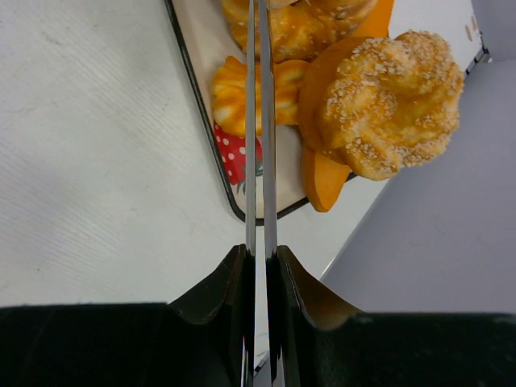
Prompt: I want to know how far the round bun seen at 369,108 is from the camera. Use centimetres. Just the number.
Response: 22.2

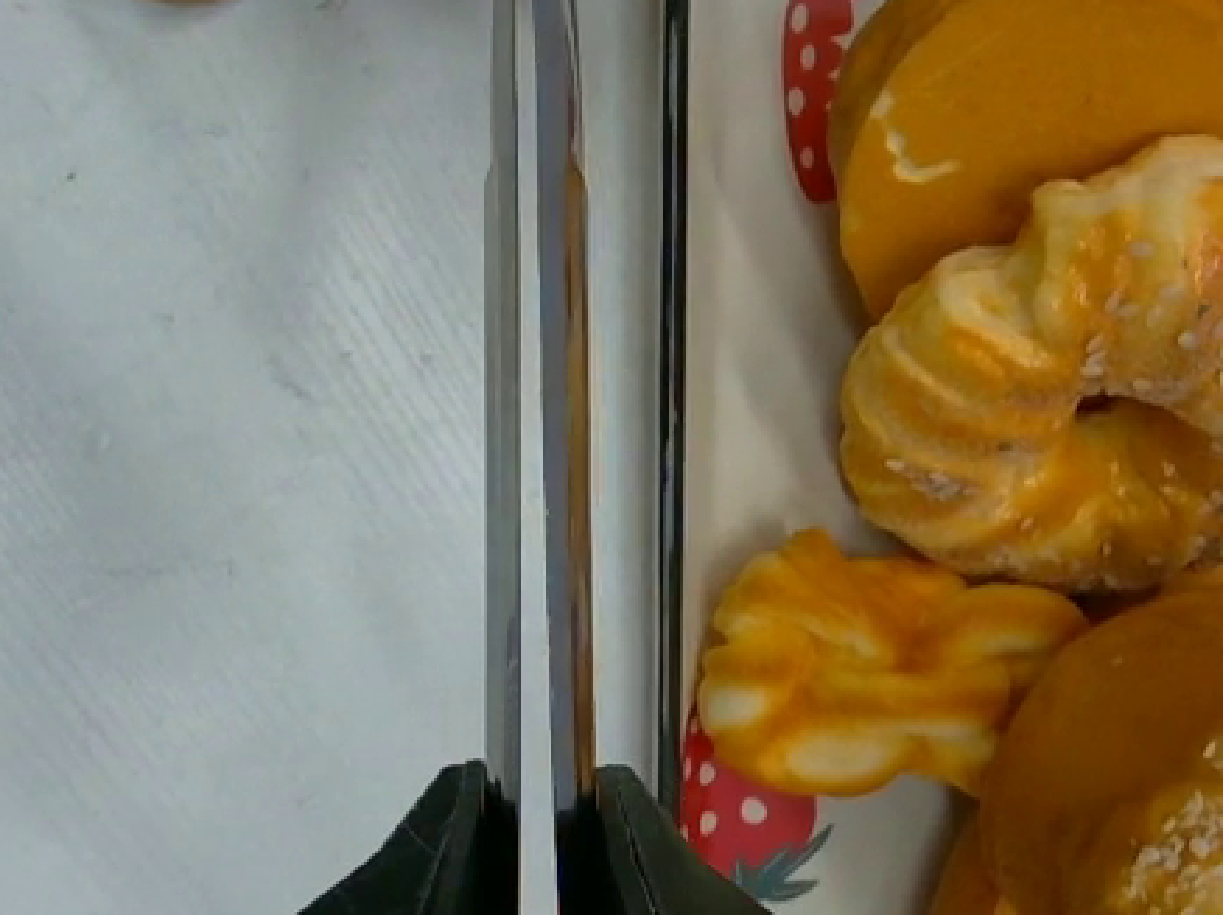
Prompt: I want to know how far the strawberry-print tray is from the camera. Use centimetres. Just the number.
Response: 26.5

